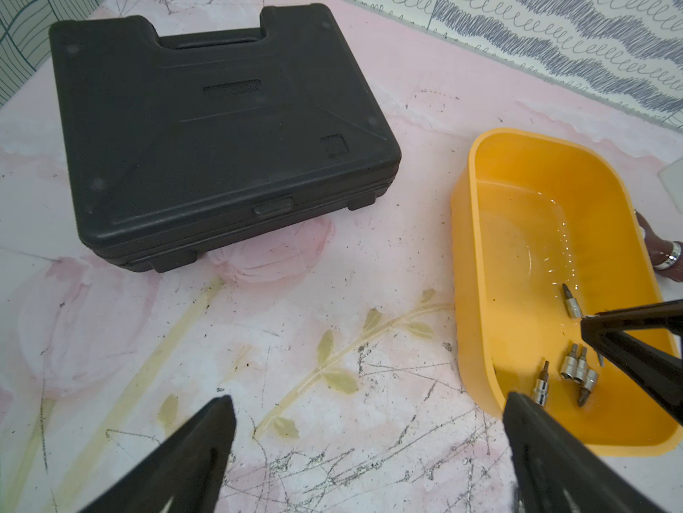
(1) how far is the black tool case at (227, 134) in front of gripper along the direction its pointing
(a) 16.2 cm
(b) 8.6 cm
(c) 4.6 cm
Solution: (a) 16.2 cm
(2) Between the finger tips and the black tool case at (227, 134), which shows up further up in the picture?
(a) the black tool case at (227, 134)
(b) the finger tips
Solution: (a) the black tool case at (227, 134)
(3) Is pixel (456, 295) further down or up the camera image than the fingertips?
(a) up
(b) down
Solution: (a) up
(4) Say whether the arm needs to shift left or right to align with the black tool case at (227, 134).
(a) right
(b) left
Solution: (b) left
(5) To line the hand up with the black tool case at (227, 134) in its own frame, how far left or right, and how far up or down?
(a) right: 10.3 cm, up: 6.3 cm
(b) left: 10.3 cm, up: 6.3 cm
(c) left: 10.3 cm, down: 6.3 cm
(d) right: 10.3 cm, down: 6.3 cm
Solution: (b) left: 10.3 cm, up: 6.3 cm
